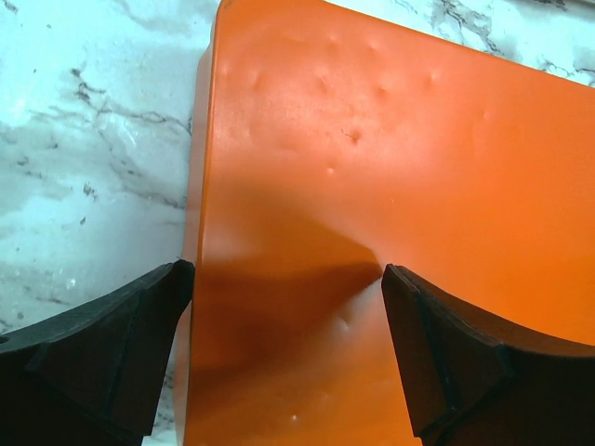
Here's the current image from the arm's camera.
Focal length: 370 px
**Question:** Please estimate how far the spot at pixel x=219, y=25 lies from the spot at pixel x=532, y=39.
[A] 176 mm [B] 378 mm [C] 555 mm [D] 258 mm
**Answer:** [D] 258 mm

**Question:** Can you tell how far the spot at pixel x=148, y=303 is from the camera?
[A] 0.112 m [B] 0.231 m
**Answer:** [A] 0.112 m

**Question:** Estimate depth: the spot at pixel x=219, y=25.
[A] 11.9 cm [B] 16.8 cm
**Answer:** [A] 11.9 cm

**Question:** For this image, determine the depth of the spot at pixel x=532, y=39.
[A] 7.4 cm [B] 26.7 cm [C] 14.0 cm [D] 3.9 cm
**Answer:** [B] 26.7 cm

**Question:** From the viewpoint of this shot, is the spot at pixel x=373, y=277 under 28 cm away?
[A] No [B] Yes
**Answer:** [B] Yes

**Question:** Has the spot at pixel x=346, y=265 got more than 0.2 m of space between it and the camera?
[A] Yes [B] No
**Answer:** [B] No

